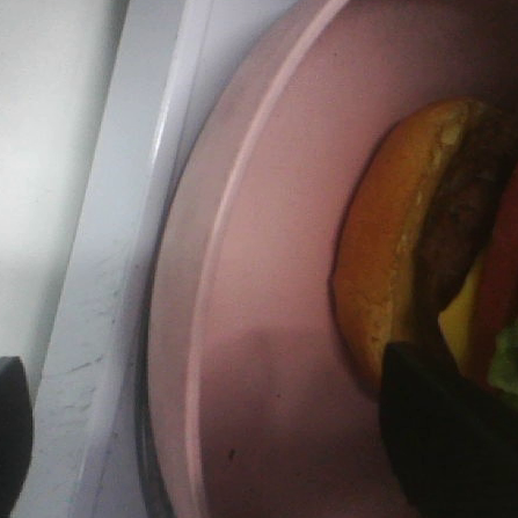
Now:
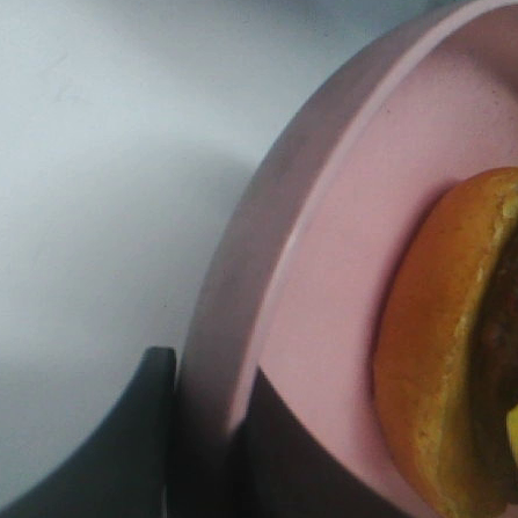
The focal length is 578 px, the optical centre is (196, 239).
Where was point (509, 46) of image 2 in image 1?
out of view
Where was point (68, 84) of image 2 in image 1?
out of view
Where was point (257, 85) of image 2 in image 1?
out of view
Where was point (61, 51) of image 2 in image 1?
out of view
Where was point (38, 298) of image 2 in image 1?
out of view
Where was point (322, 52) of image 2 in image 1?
out of view
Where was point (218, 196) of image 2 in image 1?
out of view
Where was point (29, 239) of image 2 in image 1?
out of view
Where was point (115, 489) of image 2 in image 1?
on the gripper
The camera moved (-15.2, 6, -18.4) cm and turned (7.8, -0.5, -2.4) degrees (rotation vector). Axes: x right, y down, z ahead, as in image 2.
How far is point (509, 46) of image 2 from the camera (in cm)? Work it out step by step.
Same point in image 1: out of view, so can't triangulate
Depth ≈ 14.1 cm
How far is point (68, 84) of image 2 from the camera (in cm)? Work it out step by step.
Same point in image 1: out of view, so can't triangulate
Depth ≈ 22.0 cm
